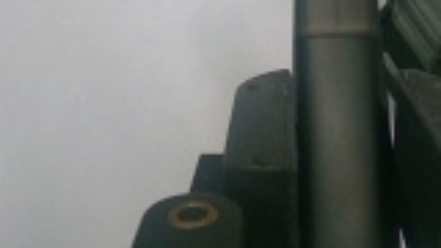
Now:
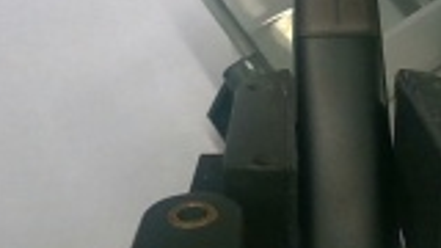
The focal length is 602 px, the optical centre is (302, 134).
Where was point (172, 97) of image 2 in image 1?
hidden
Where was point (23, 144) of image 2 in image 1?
[155, 61]
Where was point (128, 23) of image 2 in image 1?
out of view
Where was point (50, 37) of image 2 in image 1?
out of view
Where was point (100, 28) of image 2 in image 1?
out of view
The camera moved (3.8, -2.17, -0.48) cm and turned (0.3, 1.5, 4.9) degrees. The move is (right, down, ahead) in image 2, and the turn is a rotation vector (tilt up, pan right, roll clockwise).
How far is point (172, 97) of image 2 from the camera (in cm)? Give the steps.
In image 1: hidden, so can't triangulate
Estimated depth ≈ 19.8 cm
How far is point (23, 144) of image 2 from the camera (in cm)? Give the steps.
In image 1: (155, 61)
Lens distortion: small
With the camera's turn undone = (155, 61) rotated by (-0.3, -1.5, -4.9) degrees = (133, 77)
Parallax in x = 133 − 23 = 110 px
Pixels from centre = 133 − 302 = -169 px
Depth = (focal length × move right − pixels from centre × move ahead) / parallax = (602 × 3.8 − (-169) × (-0.48)) / 110 = (2287.6 − 81.12) / 110 = 2206.48 / 110 = 20.1 cm
